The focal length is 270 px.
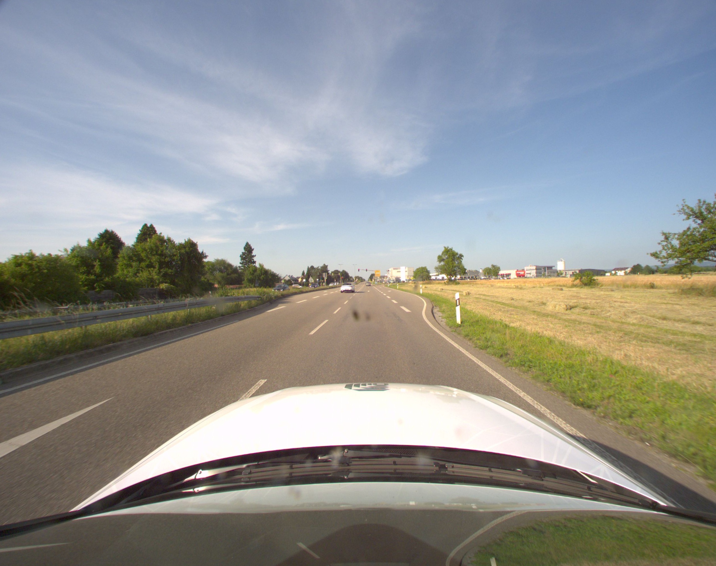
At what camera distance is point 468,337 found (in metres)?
7.05

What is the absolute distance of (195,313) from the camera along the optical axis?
9941 millimetres

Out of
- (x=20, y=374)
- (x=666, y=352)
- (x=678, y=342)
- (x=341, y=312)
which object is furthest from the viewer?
(x=341, y=312)

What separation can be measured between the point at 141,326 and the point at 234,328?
2.44 m

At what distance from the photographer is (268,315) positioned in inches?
486

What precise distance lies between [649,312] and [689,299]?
891 cm

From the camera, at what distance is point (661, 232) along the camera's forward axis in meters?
17.7

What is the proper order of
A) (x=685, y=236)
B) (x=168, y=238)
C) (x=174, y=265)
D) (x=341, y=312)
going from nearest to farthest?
(x=341, y=312)
(x=685, y=236)
(x=174, y=265)
(x=168, y=238)

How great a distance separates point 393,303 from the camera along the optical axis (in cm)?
1893

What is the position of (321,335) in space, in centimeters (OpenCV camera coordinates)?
(-116, 151, 754)

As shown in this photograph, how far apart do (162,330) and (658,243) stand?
92.2 ft

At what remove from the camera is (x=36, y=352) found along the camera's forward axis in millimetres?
4866

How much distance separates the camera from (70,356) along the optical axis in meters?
5.13

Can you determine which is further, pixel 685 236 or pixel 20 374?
pixel 685 236

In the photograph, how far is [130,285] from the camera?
98.0 ft

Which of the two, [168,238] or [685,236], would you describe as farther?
[168,238]

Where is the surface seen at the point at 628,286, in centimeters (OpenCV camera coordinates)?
(2882, 50, 2909)

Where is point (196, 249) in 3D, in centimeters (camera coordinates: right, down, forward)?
(-2560, -483, 4118)

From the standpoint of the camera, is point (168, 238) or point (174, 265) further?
point (168, 238)

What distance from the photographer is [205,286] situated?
50.6m

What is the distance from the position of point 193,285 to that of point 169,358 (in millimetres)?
40968

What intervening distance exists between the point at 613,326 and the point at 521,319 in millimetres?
2862

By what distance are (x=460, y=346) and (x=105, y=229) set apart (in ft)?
225
